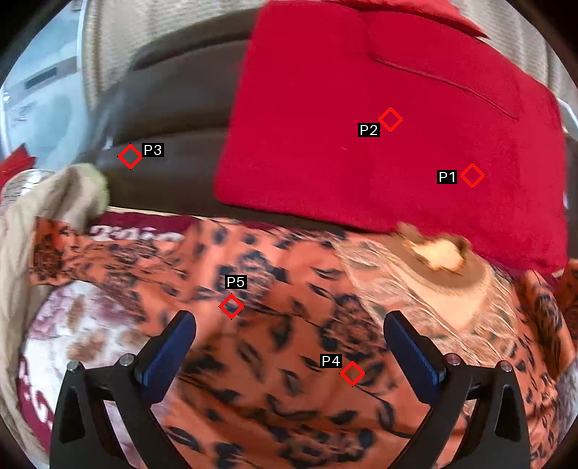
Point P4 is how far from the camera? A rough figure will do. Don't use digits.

Sixteen centimetres

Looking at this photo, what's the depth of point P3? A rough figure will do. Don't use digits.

Thirty-eight centimetres

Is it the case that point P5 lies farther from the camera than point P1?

No

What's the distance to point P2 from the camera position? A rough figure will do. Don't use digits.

Twenty-nine centimetres

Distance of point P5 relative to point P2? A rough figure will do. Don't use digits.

Thirty-six centimetres

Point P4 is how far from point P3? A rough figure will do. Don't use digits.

Fifty-six centimetres

